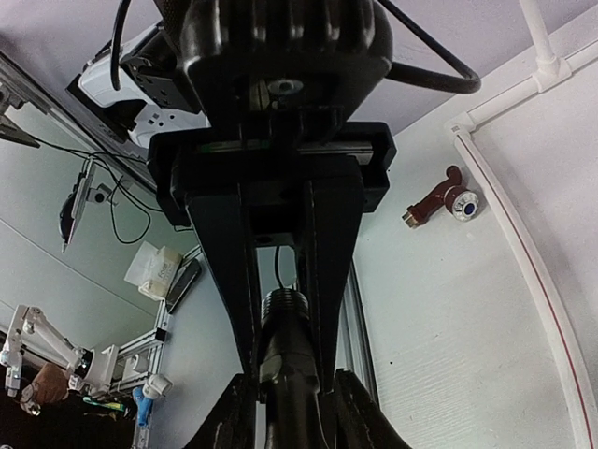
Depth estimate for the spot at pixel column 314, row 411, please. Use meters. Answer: 0.071
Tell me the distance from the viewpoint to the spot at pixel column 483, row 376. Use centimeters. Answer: 25.1
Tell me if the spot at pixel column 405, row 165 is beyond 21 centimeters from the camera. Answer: yes
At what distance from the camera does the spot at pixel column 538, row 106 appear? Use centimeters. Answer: 35.8
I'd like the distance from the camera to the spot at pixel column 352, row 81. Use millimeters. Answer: 65
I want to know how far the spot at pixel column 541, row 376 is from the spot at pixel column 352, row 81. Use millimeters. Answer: 307
